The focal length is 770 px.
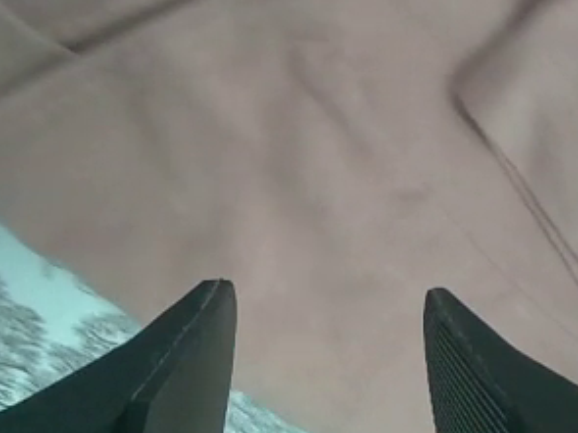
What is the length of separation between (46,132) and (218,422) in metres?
0.084

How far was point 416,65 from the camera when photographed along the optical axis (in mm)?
210

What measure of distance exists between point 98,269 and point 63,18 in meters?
0.065

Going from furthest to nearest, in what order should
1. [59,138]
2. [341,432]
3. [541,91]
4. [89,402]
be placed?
[341,432] → [541,91] → [59,138] → [89,402]

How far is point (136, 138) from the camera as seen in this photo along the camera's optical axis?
194mm

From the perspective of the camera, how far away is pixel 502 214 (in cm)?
23.7

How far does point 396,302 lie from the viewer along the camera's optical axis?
0.234 m

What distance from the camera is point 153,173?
0.651ft

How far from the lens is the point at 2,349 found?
20.4cm

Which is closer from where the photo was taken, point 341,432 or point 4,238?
point 4,238

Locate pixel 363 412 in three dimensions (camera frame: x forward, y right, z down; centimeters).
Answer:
(24.5, 2.4, 6.2)

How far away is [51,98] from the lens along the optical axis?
183mm

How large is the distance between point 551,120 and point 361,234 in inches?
2.65

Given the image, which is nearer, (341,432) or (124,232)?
(124,232)

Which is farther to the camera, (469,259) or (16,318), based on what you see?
(469,259)

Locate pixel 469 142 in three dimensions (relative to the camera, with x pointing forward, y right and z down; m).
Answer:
(0.225, 0.053, -0.022)

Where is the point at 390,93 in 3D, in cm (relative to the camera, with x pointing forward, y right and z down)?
(21.1, 2.8, -3.4)

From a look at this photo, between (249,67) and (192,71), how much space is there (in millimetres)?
15

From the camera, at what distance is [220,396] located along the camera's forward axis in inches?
5.86

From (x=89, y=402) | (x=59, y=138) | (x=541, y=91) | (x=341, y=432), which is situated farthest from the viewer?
(x=341, y=432)

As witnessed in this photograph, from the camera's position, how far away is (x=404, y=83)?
211 millimetres

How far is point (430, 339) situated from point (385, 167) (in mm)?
86

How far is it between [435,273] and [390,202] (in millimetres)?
30
